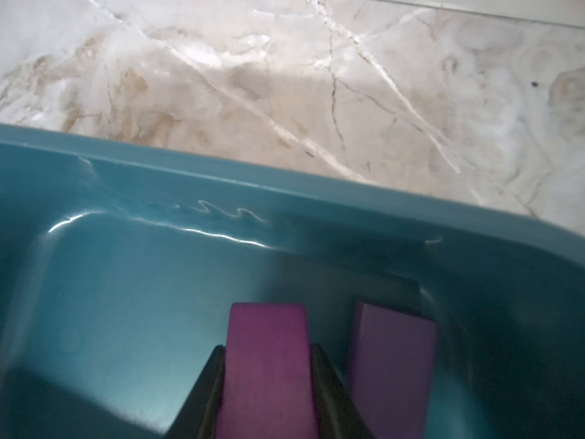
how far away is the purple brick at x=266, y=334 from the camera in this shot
9.3 cm

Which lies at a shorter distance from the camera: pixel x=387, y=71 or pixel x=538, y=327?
pixel x=538, y=327

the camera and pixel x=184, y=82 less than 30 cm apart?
yes

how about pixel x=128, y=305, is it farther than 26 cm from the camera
no

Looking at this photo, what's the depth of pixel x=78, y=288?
11.9 cm

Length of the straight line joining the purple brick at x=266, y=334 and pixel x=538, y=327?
8.4 cm

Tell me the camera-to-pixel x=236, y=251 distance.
12.0 cm

